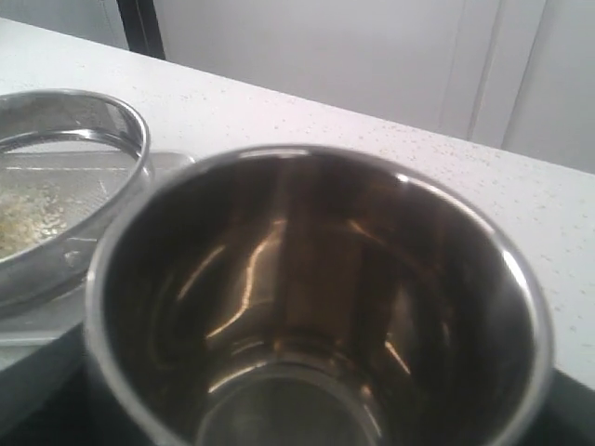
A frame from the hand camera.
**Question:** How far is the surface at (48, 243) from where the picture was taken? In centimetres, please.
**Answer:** 26.7 centimetres

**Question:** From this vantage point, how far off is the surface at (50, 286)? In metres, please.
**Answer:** 0.288 metres

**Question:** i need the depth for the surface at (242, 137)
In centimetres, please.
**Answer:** 45.5 centimetres

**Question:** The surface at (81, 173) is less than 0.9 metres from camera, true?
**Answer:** Yes

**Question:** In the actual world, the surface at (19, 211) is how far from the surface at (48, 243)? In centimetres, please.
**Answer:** 13.3 centimetres

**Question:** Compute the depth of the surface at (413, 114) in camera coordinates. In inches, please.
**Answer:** 36.7 inches

